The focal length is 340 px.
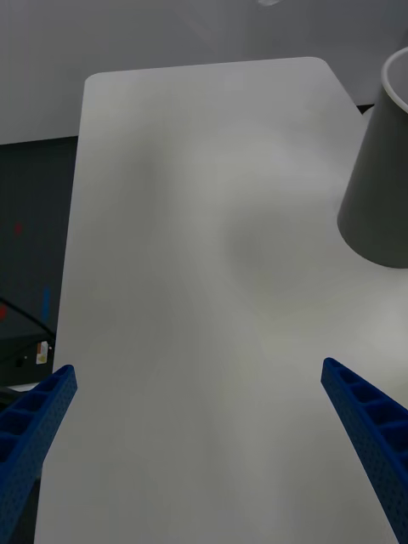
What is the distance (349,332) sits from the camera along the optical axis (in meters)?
0.454

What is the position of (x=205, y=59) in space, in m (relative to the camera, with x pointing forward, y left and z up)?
(1.677, -0.024, 1.094)

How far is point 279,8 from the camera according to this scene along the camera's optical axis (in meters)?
1.529

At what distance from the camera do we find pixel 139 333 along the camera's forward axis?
1.407 ft

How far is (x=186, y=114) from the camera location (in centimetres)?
70.1

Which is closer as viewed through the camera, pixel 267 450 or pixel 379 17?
pixel 267 450

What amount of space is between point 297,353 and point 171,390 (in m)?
0.169

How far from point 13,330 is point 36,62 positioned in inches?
46.99

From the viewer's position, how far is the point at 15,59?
1460 millimetres

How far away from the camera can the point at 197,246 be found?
512mm

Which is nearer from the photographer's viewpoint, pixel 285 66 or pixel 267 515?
pixel 267 515

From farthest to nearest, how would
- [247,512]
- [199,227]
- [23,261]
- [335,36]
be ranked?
[335,36], [23,261], [199,227], [247,512]

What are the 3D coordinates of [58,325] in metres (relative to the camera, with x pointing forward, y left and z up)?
(0.423, 0.181, -0.065)

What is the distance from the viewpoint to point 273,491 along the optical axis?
1.146ft

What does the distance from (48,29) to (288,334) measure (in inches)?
64.29

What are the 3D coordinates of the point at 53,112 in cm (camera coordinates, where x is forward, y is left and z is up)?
(171.3, 75.9, 84.0)

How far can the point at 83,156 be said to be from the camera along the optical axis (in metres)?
0.610

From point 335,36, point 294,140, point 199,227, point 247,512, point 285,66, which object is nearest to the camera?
point 247,512

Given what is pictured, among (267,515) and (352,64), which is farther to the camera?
(352,64)

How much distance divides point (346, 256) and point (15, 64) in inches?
66.92

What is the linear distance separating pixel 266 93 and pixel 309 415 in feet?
2.232

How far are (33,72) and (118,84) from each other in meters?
1.095

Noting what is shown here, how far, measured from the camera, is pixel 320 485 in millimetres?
356
